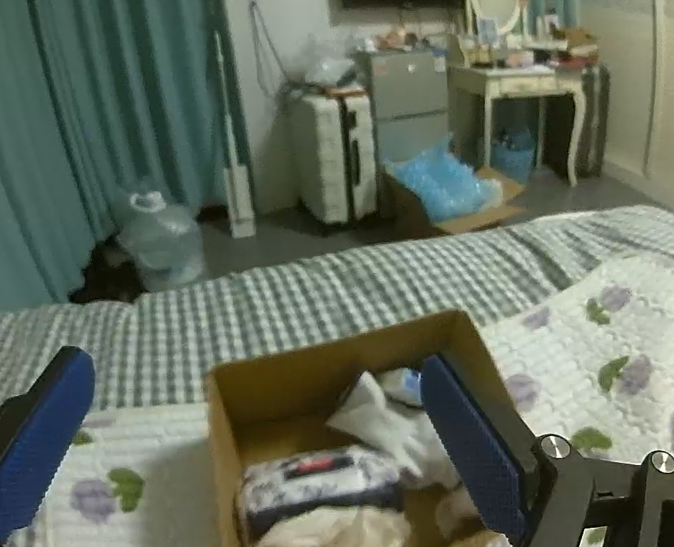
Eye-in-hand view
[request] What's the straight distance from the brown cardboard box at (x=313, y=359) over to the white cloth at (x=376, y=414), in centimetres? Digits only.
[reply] 7.0
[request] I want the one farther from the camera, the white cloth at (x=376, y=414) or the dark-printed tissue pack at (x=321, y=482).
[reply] white cloth
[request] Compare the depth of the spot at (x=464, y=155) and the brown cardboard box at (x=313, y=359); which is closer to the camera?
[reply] brown cardboard box at (x=313, y=359)
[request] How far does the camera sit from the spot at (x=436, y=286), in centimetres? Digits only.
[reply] 55.4
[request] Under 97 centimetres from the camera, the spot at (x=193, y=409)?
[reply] yes
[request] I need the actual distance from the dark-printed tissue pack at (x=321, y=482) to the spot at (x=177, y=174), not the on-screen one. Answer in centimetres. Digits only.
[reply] 203.4
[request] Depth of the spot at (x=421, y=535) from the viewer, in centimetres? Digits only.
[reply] 30.6
